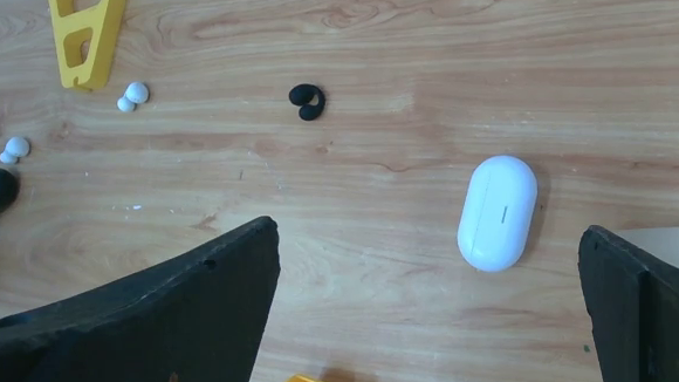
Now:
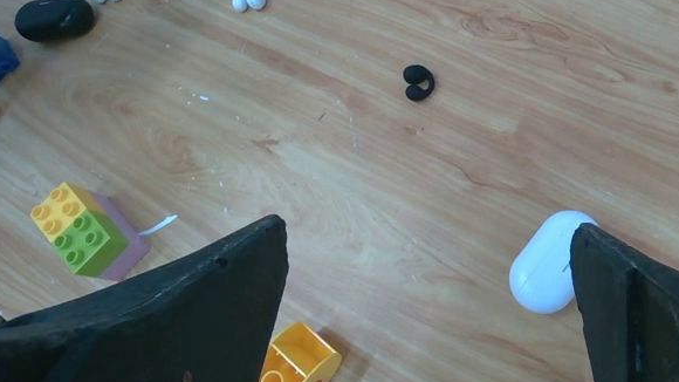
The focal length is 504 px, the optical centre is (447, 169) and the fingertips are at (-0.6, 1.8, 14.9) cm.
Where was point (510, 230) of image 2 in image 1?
[448, 201]
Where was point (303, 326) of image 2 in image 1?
[300, 378]
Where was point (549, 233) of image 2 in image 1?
[478, 187]
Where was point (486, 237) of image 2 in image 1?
[429, 218]
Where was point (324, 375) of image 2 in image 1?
out of view
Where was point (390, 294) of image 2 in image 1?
[368, 311]
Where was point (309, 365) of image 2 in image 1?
out of view
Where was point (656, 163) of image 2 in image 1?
[556, 70]
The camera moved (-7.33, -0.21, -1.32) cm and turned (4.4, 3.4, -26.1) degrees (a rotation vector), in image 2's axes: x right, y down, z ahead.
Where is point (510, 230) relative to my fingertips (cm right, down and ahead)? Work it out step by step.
In image 1: (448, 201)
Lens distortion: small
Without the rotation = (448, 201) rotated by (-4.4, -3.4, 26.1) degrees = (396, 229)
Shift in x = 396 - 510 = -114 px
Pixels from centre = 396 - 447 = -51 px
Depth = (focal length · move right - pixels from centre · move ahead) / shift = (504 · (-7.33) - (-51) · (-1.32)) / (-114) = (-3694.32 - 67.32) / (-114) = -3761.64 / (-114) = 33.0 cm
Right of the camera = (x - centre x) · depth / focal length = (510 - 447) · 33.0 / 504 = 4.1 cm
Down from the camera = (y - centre y) · depth / focal length = (230 - 169) · 33.0 / 504 = 4.0 cm
From the fingertips = (right, down, depth) - fingertips = (4.1, 4.0, 33.0) - (-0.6, 1.8, 14.9) = (4.7, 2.2, 18.1) cm
Between the fingers? no
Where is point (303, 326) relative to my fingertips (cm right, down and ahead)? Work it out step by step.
In image 1: (300, 378)
Lens distortion: small
Without the rotation = (300, 378) rotated by (-4.4, -3.4, 26.1) degrees = (172, 330)
Shift in x = 172 - 303 = -131 px
Pixels from centre = 172 - 447 = -275 px
Depth = (focal length · move right - pixels from centre · move ahead) / shift = (504 · (-7.33) - (-275) · (-1.32)) / (-131) = (-3694.32 - 363) / (-131) = -4057.32 / (-131) = 31.0 cm
Right of the camera = (x - centre x) · depth / focal length = (303 - 447) · 31.0 / 504 = -8.9 cm
Down from the camera = (y - centre y) · depth / focal length = (326 - 169) · 31.0 / 504 = 9.7 cm
From the fingertips = (right, down, depth) - fingertips = (-8.9, 9.7, 31.0) - (-0.6, 1.8, 14.9) = (-8.3, 7.9, 16.1) cm
Between the fingers? no
